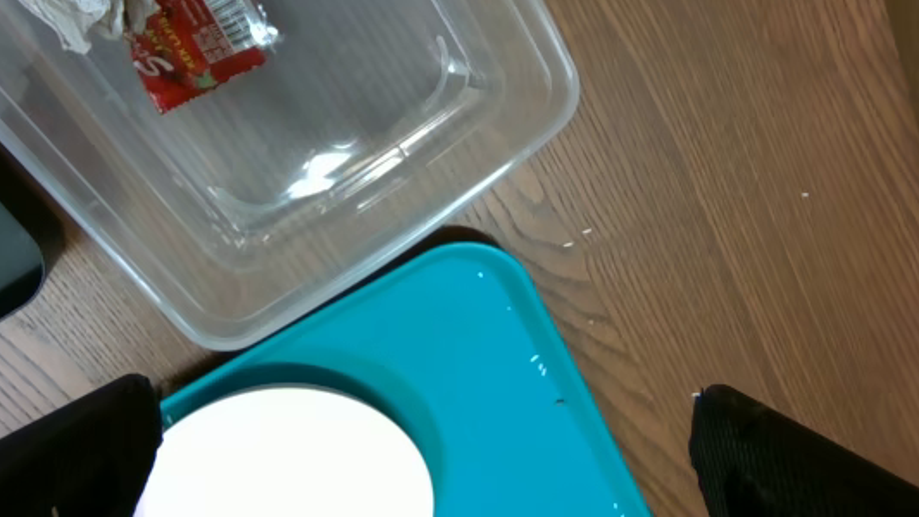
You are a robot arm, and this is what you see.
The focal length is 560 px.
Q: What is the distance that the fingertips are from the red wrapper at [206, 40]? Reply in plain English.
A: Straight-line range from the fingertips to the red wrapper at [206, 40]: 22.5 centimetres.
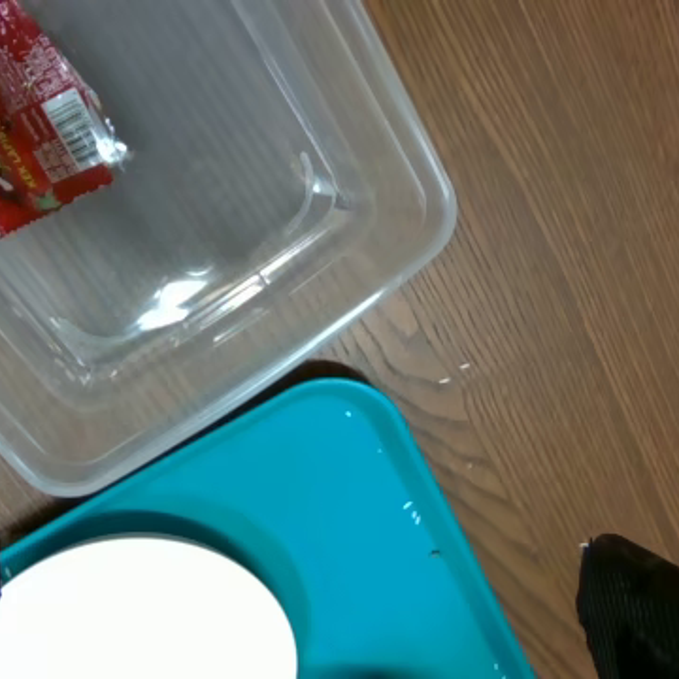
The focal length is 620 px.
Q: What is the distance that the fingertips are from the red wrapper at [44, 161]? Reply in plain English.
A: Straight-line range from the fingertips to the red wrapper at [44, 161]: 22.5 centimetres.
